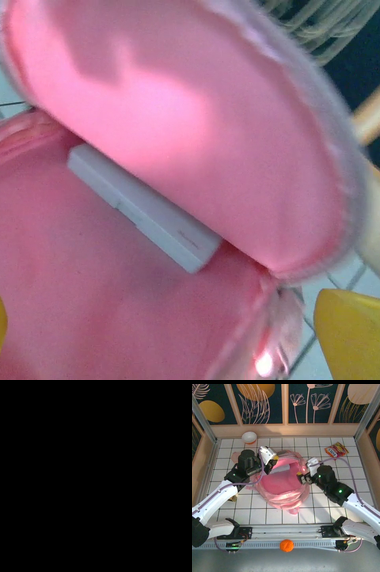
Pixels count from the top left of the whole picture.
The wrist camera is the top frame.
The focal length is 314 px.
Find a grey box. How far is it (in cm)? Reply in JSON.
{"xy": [144, 209], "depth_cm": 31.6}
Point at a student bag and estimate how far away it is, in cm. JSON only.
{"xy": [41, 238], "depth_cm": 26.8}
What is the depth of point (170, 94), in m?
0.180
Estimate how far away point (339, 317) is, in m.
0.081
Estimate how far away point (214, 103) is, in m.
0.162
